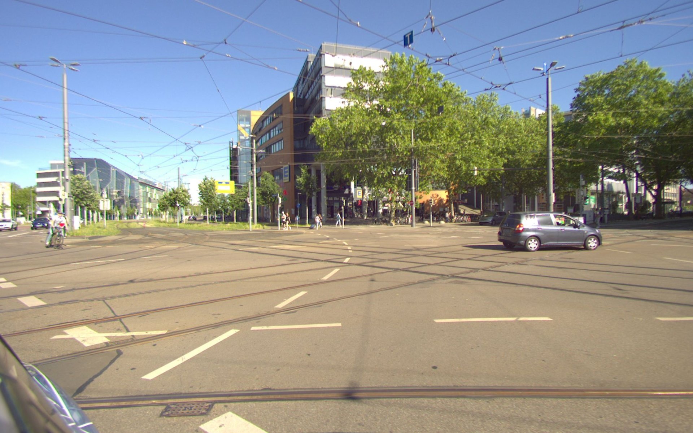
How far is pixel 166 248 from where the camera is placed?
17.7m

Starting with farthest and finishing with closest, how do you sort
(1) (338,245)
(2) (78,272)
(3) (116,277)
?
(1) (338,245) > (2) (78,272) > (3) (116,277)

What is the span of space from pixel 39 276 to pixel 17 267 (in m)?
2.48

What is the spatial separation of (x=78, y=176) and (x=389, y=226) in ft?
115

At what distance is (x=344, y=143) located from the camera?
149ft

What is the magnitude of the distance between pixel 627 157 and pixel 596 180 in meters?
12.3

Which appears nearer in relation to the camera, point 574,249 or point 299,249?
point 574,249

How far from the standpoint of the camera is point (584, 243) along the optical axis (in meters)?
13.8

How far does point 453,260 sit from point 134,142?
58.2 ft

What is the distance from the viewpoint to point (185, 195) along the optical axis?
5556cm

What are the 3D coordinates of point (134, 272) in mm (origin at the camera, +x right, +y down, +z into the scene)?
(-5648, 1531, 9822)

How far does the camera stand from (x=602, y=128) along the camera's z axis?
37.9 m

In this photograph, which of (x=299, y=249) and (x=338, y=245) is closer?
(x=299, y=249)

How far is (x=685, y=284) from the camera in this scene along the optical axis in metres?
7.78

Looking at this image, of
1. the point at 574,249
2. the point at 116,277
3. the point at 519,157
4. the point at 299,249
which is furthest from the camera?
the point at 519,157

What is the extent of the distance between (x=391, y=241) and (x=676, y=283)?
14.5 m

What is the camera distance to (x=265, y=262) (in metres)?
11.8

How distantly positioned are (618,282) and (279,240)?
1806cm

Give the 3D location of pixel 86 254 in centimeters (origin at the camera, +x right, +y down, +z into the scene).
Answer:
(-1037, 156, 1467)

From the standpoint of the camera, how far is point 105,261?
12.5m

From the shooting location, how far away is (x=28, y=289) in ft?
25.2

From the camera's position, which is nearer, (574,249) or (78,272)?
(78,272)

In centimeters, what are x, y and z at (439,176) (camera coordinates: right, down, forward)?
(1309, -495, 4789)
